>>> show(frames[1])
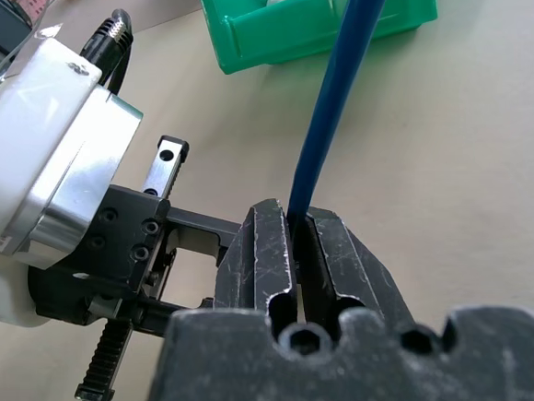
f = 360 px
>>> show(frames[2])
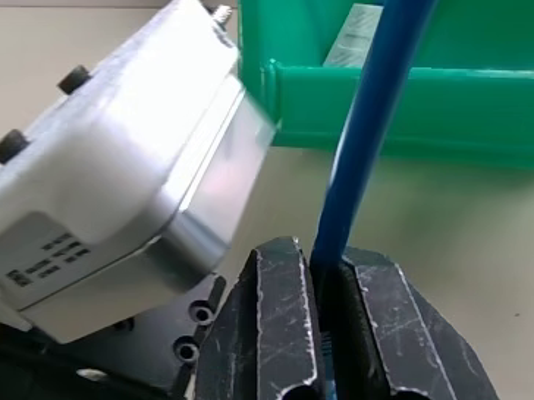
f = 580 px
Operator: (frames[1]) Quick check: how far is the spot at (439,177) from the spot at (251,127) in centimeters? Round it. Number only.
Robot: 12
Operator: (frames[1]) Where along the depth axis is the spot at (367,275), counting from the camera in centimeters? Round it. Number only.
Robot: 7
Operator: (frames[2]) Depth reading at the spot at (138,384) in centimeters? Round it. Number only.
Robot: 12
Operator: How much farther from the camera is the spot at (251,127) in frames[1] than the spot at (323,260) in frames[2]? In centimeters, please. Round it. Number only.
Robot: 14
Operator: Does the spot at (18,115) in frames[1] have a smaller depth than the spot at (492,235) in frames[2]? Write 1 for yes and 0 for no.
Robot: 1
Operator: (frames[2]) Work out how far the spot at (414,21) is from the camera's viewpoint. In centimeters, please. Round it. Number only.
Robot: 7
